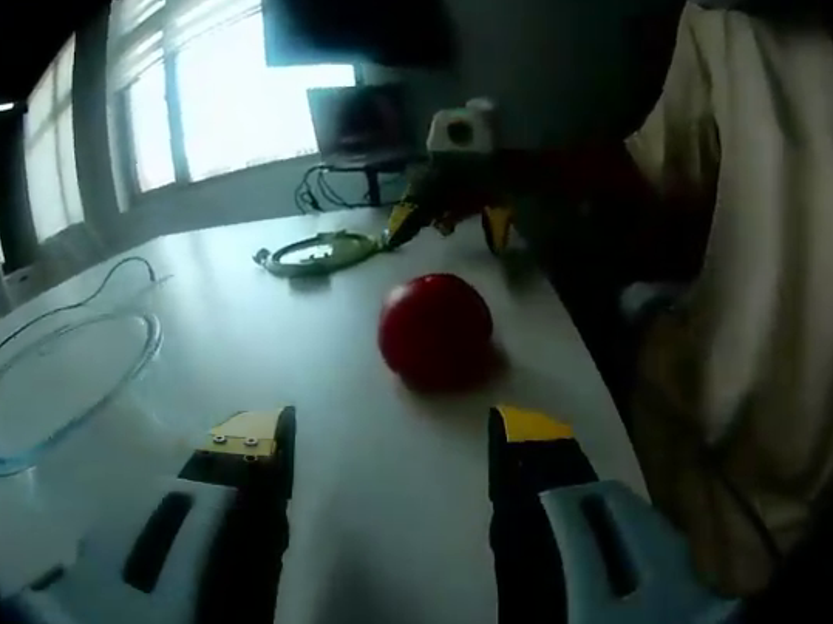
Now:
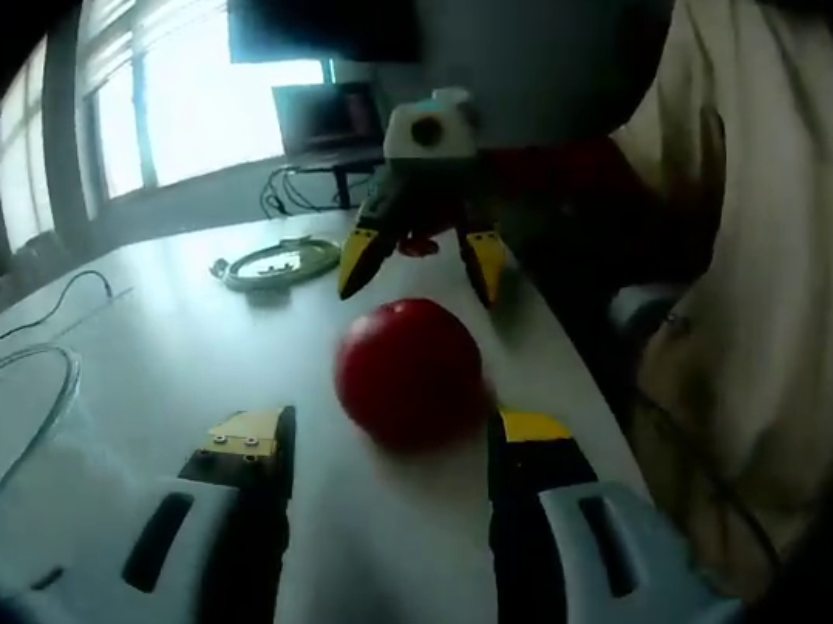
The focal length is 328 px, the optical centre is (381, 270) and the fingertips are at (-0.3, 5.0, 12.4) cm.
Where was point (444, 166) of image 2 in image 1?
[472, 159]
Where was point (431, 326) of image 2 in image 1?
[454, 292]
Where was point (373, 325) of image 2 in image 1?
[407, 292]
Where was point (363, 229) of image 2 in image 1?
[407, 202]
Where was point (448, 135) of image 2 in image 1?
[476, 135]
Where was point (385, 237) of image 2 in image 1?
[423, 212]
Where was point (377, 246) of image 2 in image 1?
[417, 217]
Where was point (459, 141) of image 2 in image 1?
[484, 140]
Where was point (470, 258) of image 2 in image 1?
[491, 234]
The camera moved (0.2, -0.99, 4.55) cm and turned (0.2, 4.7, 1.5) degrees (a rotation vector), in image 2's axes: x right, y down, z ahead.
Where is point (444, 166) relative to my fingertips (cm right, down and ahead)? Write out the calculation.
In image 1: (472, 159)
Lens distortion: too large to triangulate
Depth by eye ≈ 24.7 cm
Right of the camera ≈ 5.0 cm
Down from the camera ≈ -8.3 cm
Offset = (right, down, depth) - fingertips = (5.0, -8.3, 24.7) - (-0.3, 5.0, 12.4) = (5.3, -13.3, 12.3) cm
Between the fingers? no
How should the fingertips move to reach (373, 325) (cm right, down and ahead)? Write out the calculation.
In image 1: (407, 292)
Lens distortion: small
Corrected for the turn = (407, 292) rotated by (-0.2, -4.7, -1.5) degrees = (381, 293)
Disparity in y = 293 - 325 = -32 px
Pixels from centre = 293 - 270 = 23 px
Depth = (focal length · move down - pixels from centre · move ahead) / disparity = (328 · (-0.99) - 23 · 4.55) / (-32) = (-324.72 - 104.65) / (-32) = -429.37 / (-32) = 13.4 cm
Right of the camera = (x - centre x) · depth / focal length = (373 - 381) · 13.4 / 328 = -0.3 cm
Down from the camera = (y - centre y) · depth / focal length = (325 - 270) · 13.4 / 328 = 2.2 cm
Offset = (right, down, depth) - fingertips = (-0.3, 2.2, 13.4) - (-0.3, 5.0, 12.4) = (0.0, -2.8, 1.0) cm
Between the fingers? no
